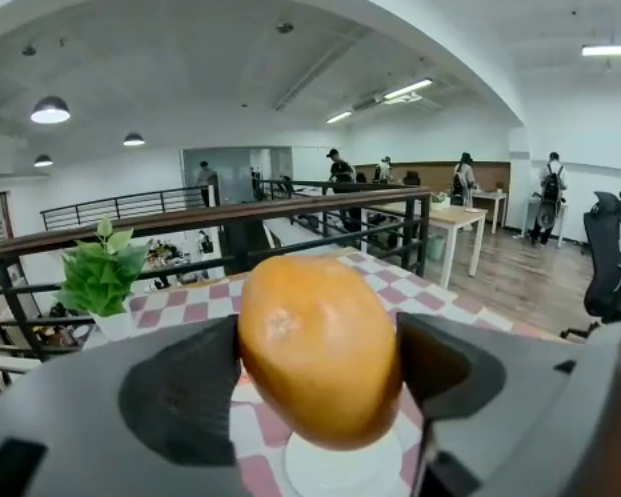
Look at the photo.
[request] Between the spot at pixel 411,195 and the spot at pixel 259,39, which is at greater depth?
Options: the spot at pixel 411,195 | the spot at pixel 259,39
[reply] the spot at pixel 259,39
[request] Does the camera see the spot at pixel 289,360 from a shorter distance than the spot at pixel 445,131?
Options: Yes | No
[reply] Yes
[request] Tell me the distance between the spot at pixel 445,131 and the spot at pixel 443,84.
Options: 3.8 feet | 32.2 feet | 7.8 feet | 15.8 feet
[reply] 3.8 feet
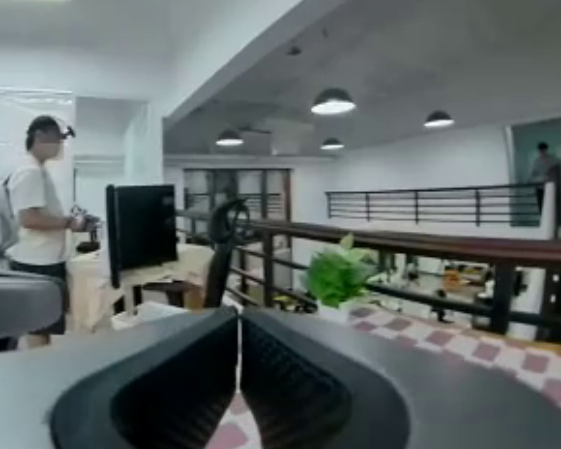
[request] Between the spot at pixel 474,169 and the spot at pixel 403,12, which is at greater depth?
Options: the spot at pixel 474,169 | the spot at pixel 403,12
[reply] the spot at pixel 474,169
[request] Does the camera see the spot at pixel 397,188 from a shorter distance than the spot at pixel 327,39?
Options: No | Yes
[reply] No
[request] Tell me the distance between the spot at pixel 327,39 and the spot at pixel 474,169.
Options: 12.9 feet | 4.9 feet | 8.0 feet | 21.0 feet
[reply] 12.9 feet
